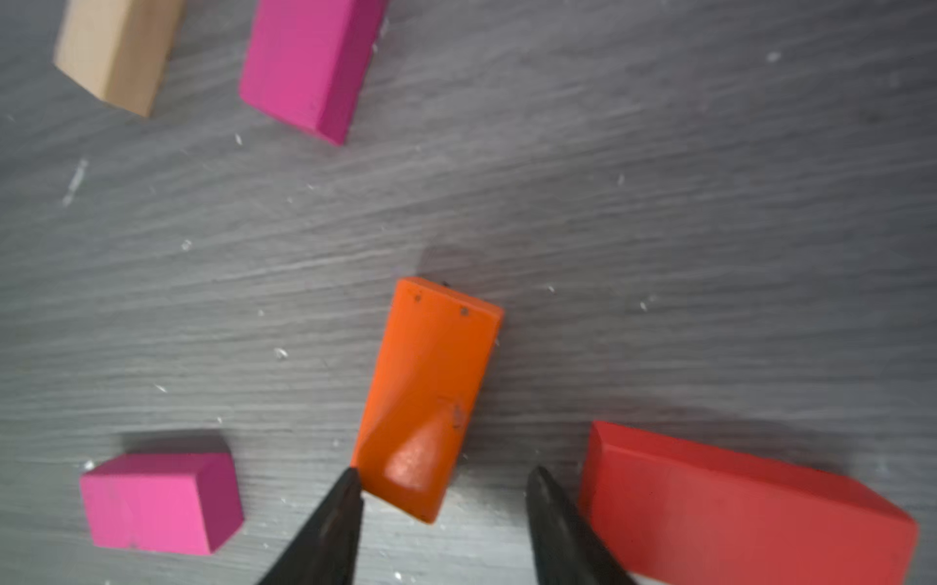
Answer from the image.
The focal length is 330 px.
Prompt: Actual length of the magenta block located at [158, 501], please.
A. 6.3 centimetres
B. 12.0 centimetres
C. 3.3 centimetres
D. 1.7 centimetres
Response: A

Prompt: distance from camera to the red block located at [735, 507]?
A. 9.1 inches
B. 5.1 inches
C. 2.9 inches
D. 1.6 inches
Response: C

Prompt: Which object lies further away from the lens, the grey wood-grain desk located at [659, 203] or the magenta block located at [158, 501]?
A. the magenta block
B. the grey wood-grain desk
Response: A

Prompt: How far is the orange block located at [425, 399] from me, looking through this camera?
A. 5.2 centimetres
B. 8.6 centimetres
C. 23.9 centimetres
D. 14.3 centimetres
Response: B

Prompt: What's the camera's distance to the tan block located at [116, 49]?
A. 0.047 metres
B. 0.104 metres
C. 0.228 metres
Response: B

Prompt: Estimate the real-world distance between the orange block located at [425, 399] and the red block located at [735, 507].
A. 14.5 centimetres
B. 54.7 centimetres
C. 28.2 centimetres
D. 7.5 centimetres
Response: D

